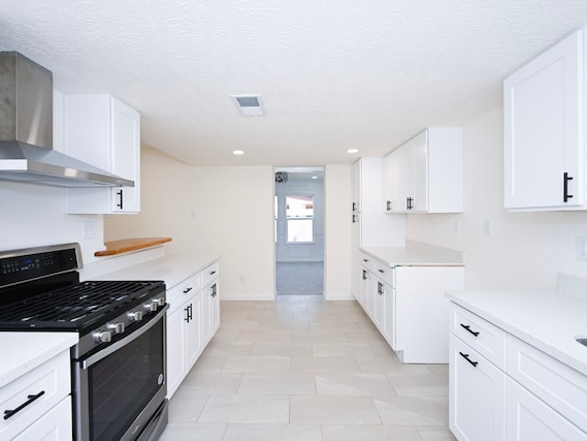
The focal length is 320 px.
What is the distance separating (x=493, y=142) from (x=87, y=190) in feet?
9.80

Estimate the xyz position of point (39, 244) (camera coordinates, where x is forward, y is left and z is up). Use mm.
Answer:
(1928, 1522, -142)

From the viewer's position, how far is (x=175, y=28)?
136 cm

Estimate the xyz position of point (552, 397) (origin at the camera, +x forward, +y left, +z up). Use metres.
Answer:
(1.14, -0.91, -0.62)

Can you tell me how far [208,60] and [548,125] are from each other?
5.54ft

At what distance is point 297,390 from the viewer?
2.51 metres

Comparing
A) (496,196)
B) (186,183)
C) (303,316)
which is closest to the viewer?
(496,196)

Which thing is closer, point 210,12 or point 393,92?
point 210,12

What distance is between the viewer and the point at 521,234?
2194 millimetres

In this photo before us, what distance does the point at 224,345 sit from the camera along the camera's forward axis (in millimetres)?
3387

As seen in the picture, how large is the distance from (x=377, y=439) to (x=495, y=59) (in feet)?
7.31

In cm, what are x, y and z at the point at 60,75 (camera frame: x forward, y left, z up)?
(183, 132, 82)

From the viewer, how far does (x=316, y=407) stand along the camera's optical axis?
230 centimetres

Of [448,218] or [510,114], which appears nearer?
[510,114]

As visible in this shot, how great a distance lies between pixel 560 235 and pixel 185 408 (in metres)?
2.65

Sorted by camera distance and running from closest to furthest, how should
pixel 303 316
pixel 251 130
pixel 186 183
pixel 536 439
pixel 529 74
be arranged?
pixel 536 439
pixel 529 74
pixel 251 130
pixel 303 316
pixel 186 183

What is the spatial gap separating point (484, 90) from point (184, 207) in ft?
14.4

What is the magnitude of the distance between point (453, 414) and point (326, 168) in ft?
12.5

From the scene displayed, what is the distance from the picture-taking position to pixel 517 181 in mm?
1772

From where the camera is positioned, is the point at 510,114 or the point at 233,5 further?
the point at 510,114

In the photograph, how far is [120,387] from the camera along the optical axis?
158cm

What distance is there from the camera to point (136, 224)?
16.2 ft

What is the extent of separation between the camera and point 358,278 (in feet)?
15.3
